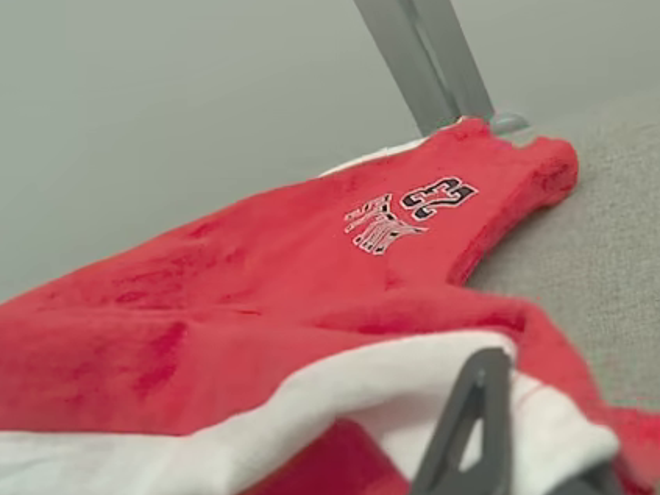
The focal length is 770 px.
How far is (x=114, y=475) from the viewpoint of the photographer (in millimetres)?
177

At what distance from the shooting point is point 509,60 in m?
0.688

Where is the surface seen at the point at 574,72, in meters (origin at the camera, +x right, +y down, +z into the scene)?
(0.221, -0.159, 0.680)

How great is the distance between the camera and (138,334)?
192 millimetres

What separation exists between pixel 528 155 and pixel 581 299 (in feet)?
0.280

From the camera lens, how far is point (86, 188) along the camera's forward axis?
880 mm

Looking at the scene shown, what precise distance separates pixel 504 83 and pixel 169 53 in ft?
1.014

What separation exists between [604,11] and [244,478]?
59.8cm

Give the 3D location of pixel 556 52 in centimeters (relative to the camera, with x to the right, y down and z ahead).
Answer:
(20.1, -17.4, 67.3)

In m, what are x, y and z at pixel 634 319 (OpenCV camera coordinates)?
(0.106, 0.025, 0.254)

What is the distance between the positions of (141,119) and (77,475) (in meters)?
0.666

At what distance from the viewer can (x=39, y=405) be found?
0.629 feet

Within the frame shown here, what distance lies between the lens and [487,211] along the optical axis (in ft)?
1.036

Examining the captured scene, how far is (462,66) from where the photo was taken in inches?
27.71

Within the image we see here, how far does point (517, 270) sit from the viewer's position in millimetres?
306

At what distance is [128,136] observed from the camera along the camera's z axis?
0.827 metres
